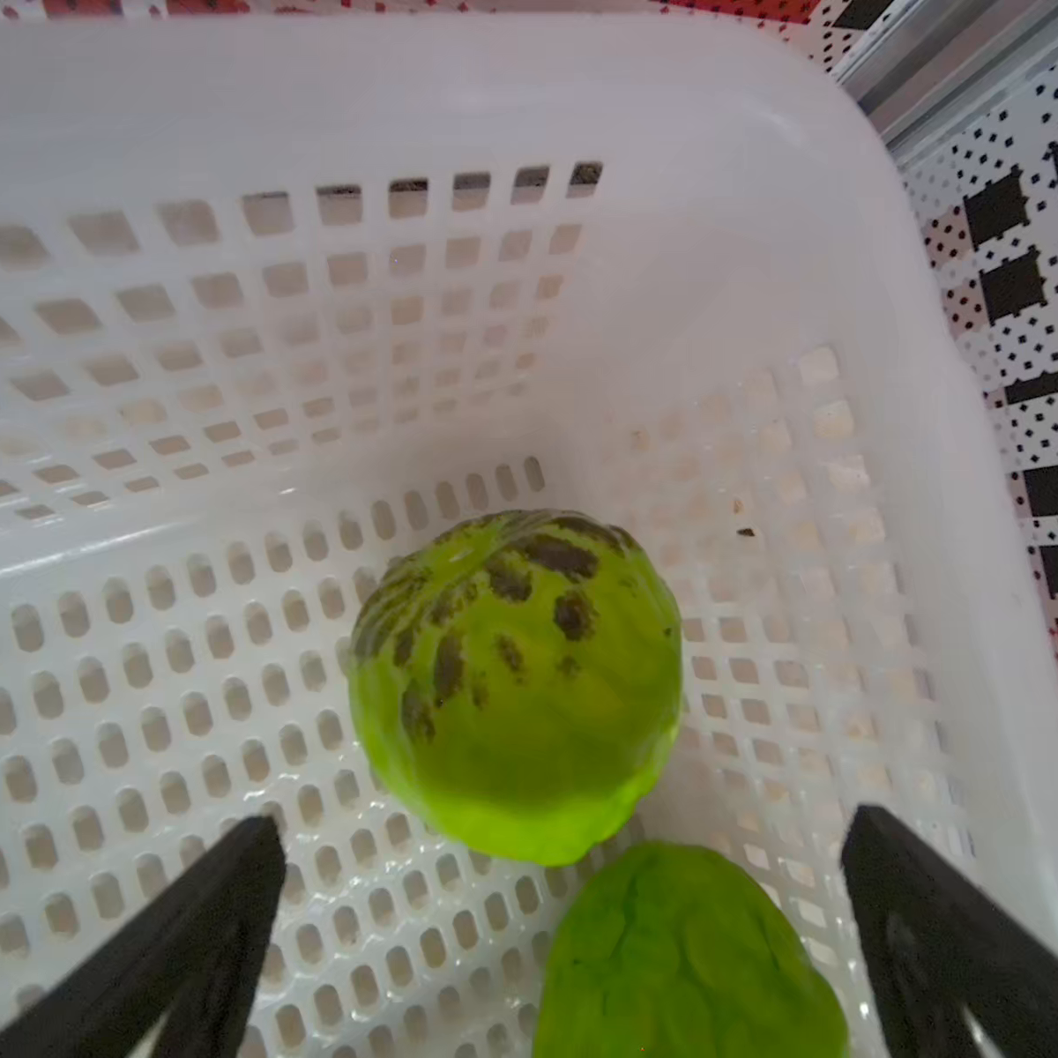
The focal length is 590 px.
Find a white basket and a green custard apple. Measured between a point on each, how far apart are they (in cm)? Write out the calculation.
White basket: pixel (125, 361), depth ≈ 11.3 cm
Green custard apple: pixel (519, 629), depth ≈ 10.8 cm
Difference across the image ≈ 8.9 cm
Depth difference = 11.3 - 10.8 = 0.5 cm
Straight-line distance = √(difference across the image² + depth difference²) = √(8.9² + 0.5²) = 8.9 cm
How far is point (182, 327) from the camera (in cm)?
10.7
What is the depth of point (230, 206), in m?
0.091
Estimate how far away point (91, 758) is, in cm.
14.7
